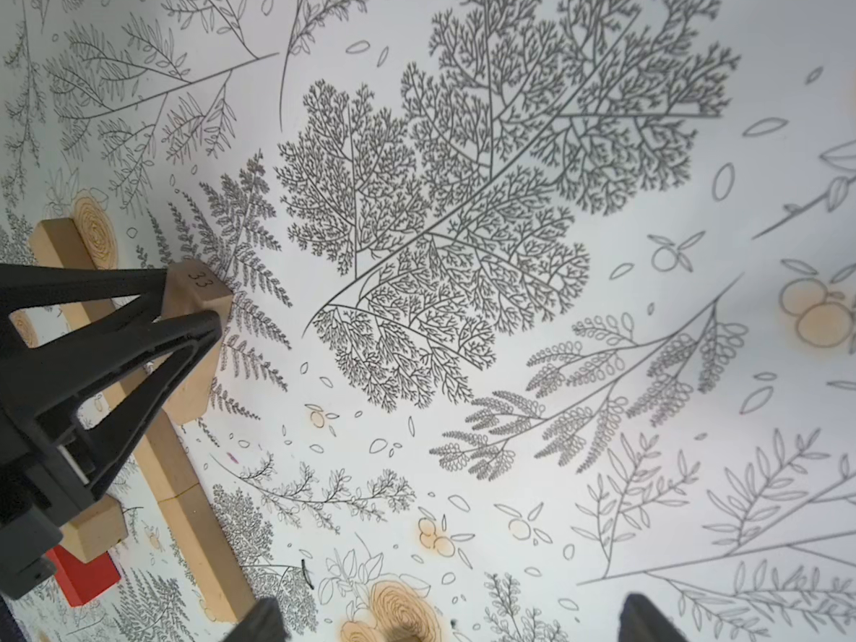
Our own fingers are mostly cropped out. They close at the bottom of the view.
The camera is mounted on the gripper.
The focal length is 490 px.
Prompt: Please report the left/right offset of the red block from the gripper. No need to be exact. Answer in a sentence.
Response: Compared with the fingertips, the red block sits off to the side by 28 cm left.

Prompt: Estimate how much forward motion is left before the fingertips draw level with the red block. No need to be exact. Answer in a sentence.
Response: Depth-wise, along the approach, the red block lies in front of the fingers by 19 cm.

